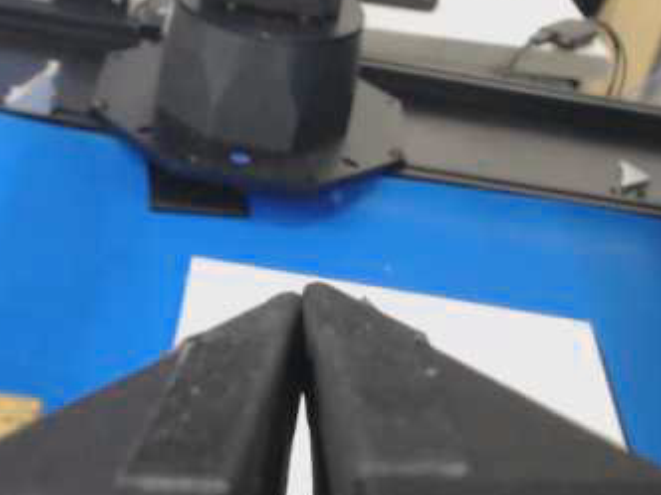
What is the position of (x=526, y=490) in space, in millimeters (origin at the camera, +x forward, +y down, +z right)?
(79, 15, 12)

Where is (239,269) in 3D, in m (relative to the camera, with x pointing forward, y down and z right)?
(0.692, 0.012, -0.048)

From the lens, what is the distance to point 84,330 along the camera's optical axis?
616 millimetres

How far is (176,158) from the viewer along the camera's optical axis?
2.435 feet

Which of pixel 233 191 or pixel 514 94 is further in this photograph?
pixel 514 94

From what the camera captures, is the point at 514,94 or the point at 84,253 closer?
the point at 84,253

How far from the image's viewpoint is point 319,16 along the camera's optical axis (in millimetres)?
718

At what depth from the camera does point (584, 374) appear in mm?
661

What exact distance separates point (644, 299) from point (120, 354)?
311mm

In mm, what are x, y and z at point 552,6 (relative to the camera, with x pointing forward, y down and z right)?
(1266, -234, 216)

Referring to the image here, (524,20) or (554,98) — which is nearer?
(554,98)

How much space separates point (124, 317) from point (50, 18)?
36.7 cm

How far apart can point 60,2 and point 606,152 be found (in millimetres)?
408

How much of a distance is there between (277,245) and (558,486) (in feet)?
2.116

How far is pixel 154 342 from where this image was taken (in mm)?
619

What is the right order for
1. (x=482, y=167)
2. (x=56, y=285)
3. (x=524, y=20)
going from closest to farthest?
(x=56, y=285) → (x=482, y=167) → (x=524, y=20)

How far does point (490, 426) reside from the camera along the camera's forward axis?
91 millimetres

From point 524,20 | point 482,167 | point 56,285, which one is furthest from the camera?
point 524,20

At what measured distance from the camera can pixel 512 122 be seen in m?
0.935

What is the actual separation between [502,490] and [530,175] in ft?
2.607

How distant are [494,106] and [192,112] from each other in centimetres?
27.5

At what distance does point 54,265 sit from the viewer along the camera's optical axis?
2.179ft

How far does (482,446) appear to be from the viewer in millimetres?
86
